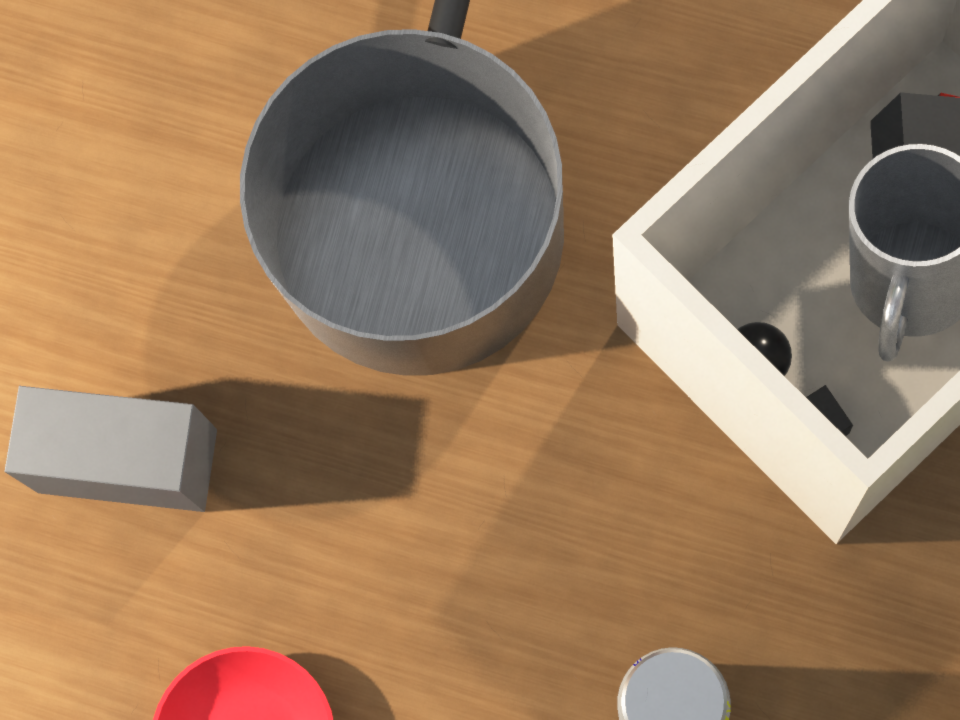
Input: Estimate the true distance between the block at (111, 448) and the mug at (908, 227). Report lengths in m.
Output: 0.51
Input: Determine whether the block at (111, 448) is positioned at a distance of less than 0.9 metres from the camera. True or false?
Output: false
Input: If I'm looking through this camera, how far away is the mug at (908, 227) in m?
Output: 1.42
